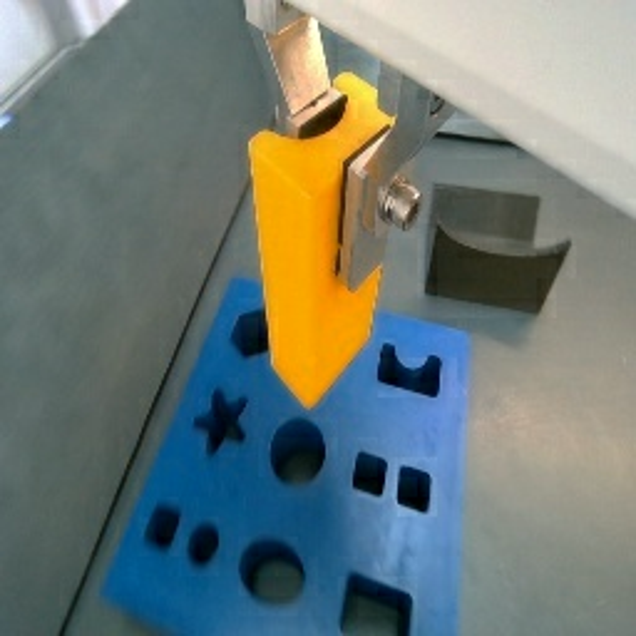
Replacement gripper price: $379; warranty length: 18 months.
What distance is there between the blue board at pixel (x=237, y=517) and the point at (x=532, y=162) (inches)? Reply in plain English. Straight-line distance, the blue board at pixel (x=237, y=517) to the point at (x=532, y=162): 20.4in.
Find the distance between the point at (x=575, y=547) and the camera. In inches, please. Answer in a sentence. The point at (x=575, y=547) has a depth from the camera of 11.9in.
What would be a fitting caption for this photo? A yellow block held above a blue shape-sorting board.
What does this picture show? It shows a gripper holding a yellow block over a blue board with variously shaped holes.
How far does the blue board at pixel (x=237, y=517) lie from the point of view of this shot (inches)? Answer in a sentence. The distance between the lens and the blue board at pixel (x=237, y=517) is 11.0in.
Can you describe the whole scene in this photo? A metal gripper holds a yellow block with a notched top and a pointed lower end above a blue board. The board has cut-out holes in several shapes, including circles, squares and a star. It rests on a grey surface, with a dark curved piece lying nearby.
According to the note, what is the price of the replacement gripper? The replacement gripper costs $379.
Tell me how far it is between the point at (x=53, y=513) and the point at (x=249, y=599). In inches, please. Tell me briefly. Straight-line distance, the point at (x=53, y=513) to the point at (x=249, y=599): 6.5in.
